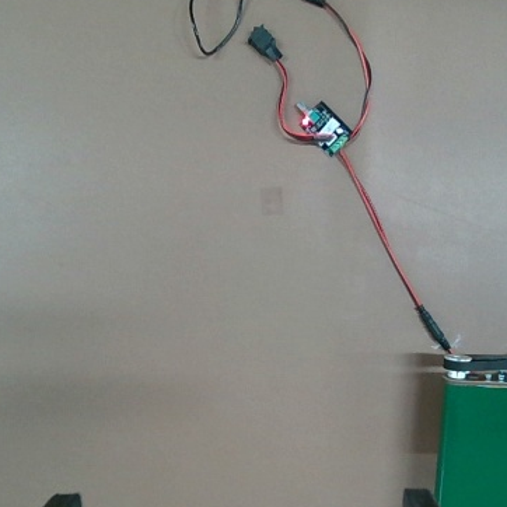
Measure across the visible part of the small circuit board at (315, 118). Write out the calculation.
Real size ≈ 6.4 cm
Edges: (300, 103), (342, 146)
Size in the image = √((342 − 300)² + (146 − 103)²) = 60 px
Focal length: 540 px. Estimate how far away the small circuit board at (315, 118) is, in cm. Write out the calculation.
Depth = focal length × real size / size in the image = 540 × 6.4 / 60 = 57.6 cm
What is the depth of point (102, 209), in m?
0.58
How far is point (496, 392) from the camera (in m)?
0.55
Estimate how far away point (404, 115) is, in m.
0.58
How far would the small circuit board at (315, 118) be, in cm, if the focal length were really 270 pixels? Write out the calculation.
Depth = focal length × real size / size in the image = 270 × 6.4 / 60 = 28.8 cm
